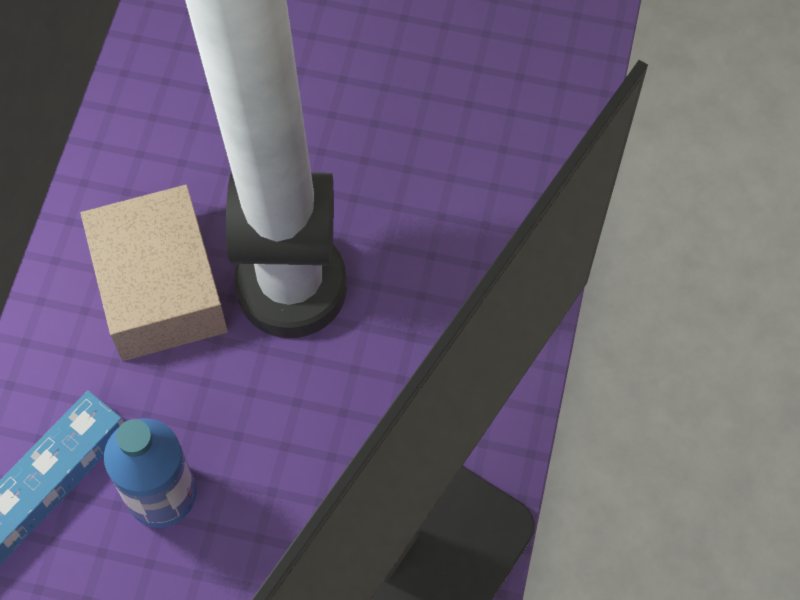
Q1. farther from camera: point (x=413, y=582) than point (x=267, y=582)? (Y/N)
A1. Y

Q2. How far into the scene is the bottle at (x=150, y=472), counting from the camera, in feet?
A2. roughly 4.3 feet

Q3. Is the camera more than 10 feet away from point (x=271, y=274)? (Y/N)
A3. N

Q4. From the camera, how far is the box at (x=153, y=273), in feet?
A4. roughly 4.8 feet

